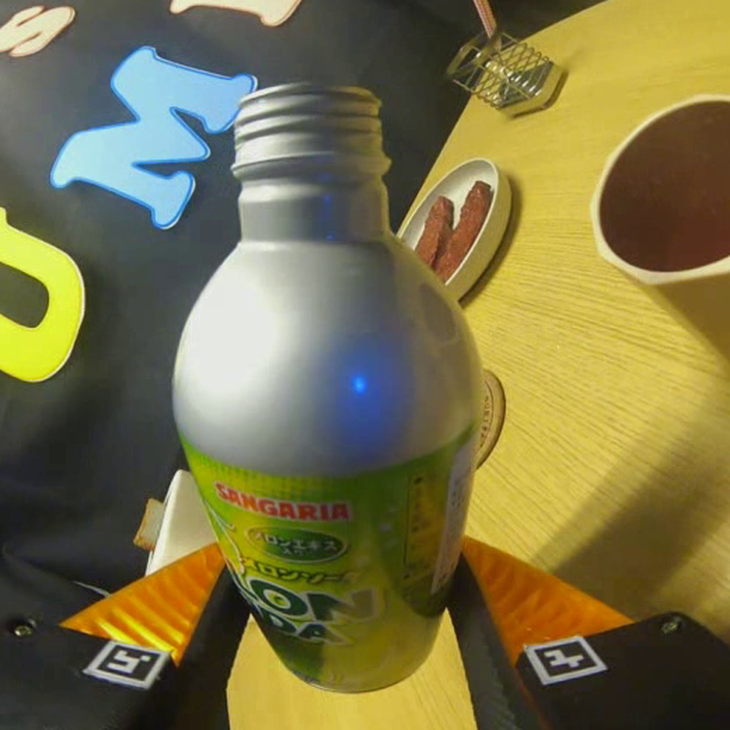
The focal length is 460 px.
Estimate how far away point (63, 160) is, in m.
0.620
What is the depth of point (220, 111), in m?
0.656
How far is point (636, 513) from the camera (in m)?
0.172
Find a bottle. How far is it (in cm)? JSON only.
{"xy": [325, 369], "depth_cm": 7.4}
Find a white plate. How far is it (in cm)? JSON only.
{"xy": [475, 170], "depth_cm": 46.1}
